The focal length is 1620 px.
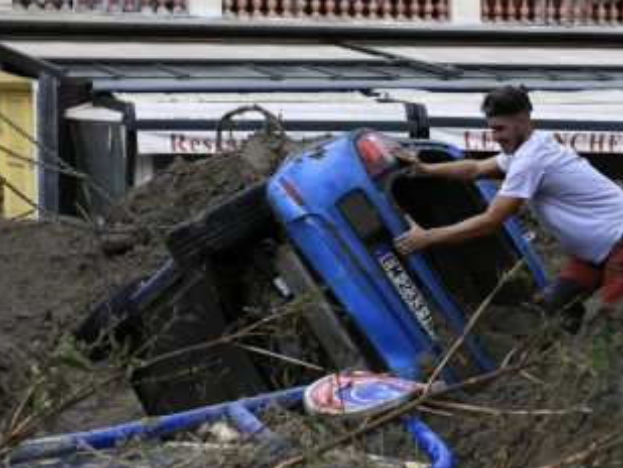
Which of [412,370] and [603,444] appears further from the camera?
[412,370]

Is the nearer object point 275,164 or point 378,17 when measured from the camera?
point 275,164

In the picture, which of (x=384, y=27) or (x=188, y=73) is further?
(x=384, y=27)

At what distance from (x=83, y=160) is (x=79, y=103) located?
0.74m

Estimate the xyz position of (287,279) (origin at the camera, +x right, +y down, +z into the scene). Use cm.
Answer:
(-10, 19, 690)

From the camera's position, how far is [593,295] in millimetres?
7485

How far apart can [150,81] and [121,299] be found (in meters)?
10.6

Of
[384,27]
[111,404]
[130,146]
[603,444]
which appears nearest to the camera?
[603,444]

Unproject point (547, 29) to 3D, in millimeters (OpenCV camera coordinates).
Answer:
(3383, -2940, 23129)

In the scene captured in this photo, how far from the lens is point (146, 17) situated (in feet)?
68.6

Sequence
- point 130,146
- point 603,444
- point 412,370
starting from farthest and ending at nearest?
point 130,146, point 412,370, point 603,444

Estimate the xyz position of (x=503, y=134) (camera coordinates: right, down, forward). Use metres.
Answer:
(0.86, -0.45, 7.24)

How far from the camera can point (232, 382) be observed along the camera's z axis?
7100 millimetres

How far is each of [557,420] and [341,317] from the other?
1.63 meters

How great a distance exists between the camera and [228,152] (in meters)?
12.2

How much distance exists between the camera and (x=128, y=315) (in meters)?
7.31

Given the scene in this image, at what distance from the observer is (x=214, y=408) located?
574cm

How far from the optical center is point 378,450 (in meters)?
5.22

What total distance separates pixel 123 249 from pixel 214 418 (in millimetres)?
6221

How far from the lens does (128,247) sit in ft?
38.6

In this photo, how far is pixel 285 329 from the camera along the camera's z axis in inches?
268

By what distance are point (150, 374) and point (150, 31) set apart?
1425cm

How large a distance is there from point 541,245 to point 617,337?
5184 millimetres
